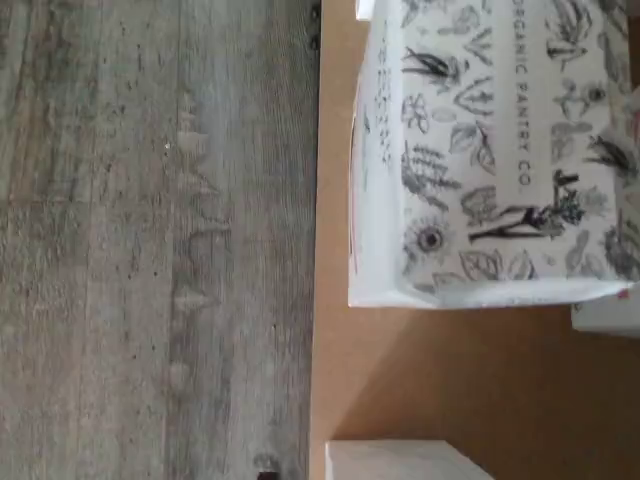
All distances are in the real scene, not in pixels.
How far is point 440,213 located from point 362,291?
0.103 m

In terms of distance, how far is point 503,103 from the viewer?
0.530ft

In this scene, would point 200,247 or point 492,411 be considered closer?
point 492,411

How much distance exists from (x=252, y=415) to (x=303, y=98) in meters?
0.220

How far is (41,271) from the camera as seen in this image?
0.397 m

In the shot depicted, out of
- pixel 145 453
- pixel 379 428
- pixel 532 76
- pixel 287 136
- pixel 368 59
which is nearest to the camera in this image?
pixel 532 76

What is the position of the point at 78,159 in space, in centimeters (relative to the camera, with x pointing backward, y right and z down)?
(-40.8, -16.8, -6.1)

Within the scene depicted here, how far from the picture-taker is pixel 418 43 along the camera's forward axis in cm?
16.6

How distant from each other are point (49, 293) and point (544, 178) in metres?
0.340

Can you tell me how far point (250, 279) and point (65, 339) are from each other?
124mm

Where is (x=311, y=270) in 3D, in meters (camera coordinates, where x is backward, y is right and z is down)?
(-0.411, -0.012, 0.013)

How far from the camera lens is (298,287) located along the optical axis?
409 millimetres

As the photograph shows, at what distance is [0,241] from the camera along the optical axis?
0.398 meters

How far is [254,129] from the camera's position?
42.0 cm

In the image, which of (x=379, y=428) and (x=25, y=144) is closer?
(x=379, y=428)

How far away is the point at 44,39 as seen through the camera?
41.7 cm

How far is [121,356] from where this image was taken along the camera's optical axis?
394 millimetres

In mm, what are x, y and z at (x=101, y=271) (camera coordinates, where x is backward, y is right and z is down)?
(-400, -150, 14)

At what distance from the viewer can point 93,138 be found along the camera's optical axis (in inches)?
16.16

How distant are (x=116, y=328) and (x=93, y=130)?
0.135 metres

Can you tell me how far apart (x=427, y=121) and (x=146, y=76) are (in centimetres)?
31.0

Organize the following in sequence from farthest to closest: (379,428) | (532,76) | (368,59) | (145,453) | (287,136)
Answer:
(287,136) > (145,453) > (379,428) > (368,59) > (532,76)
